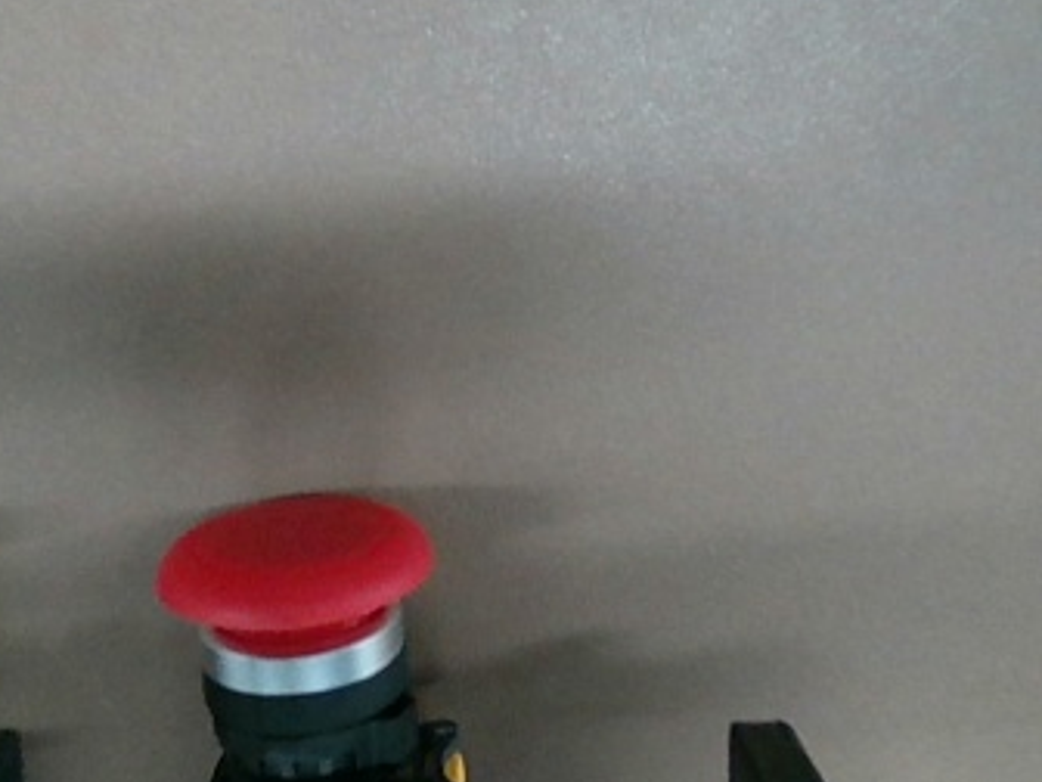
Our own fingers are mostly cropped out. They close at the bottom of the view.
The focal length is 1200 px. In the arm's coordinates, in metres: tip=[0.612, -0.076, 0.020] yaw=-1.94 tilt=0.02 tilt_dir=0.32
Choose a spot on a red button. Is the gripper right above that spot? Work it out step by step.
Red button: at (302, 572)
Where the gripper would land: (380, 727)
Gap right in the image ≈ -0.010 m
Gap up in the image ≈ 0.023 m
Image right, in the arm's axes = (cos(yaw), sin(yaw)) = (cos(-1.94), sin(-1.94)) = (-0.361, -0.933)
Image up, in the arm's axes = (-sin(yaw), cos(yaw)) = (0.933, -0.361)
Move = gap right × image right + gap up × image up = -0.010 × (-0.361, -0.933) + 0.023 × (0.933, -0.361) = (0.025, 0.001) m
Target = tip + move = (0.612, -0.076) + (0.025, 0.001) = (0.637, -0.075) m
Distance to move = √(0.025² + 0.001²) = 0.025 m
Lined up (within 0.02 m)? 0.025 ≥ 0.02, so no
